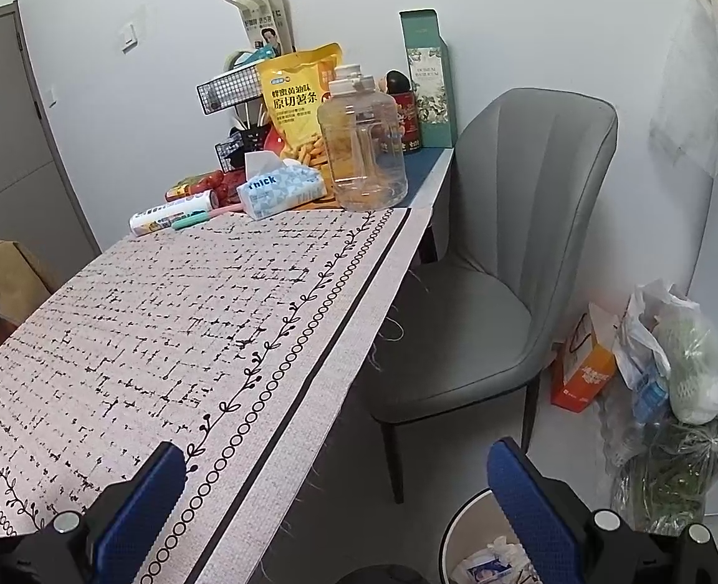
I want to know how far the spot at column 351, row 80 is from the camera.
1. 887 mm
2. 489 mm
2
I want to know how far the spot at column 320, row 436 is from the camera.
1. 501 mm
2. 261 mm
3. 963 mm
2
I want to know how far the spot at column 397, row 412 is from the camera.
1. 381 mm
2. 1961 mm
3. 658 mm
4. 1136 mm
3
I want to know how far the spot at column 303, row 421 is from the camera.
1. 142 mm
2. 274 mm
2
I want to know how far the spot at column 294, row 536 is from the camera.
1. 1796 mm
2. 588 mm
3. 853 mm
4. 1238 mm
3
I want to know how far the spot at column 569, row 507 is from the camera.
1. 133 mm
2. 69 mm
2
